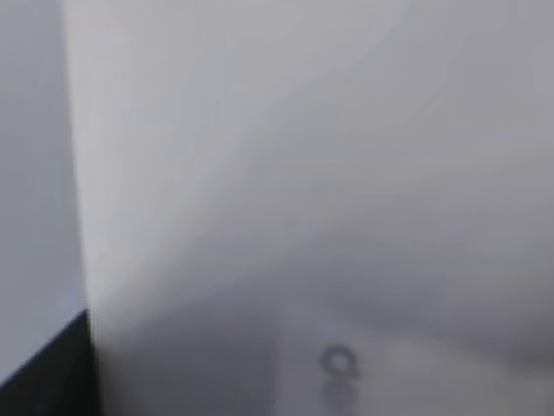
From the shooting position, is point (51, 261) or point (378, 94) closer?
point (378, 94)

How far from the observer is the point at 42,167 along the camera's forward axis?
5.46 inches

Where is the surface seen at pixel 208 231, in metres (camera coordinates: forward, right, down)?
(0.094, -0.008, 0.003)

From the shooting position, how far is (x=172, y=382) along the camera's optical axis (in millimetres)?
101

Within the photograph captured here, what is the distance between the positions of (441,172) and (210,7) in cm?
3.1

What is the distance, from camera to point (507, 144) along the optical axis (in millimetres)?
86

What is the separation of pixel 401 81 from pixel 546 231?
0.94 inches

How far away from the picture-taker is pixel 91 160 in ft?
0.302

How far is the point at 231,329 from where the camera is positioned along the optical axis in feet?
0.320

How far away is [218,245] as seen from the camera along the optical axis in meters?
0.094

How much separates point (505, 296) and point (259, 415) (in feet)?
0.110

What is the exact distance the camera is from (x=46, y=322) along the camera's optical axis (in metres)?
0.152

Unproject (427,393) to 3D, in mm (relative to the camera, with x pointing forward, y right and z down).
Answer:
(98, 18, 22)

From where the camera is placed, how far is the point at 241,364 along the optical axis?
0.325 feet

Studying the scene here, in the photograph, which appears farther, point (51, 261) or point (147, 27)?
point (51, 261)

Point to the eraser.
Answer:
(342, 139)

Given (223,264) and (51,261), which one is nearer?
(223,264)
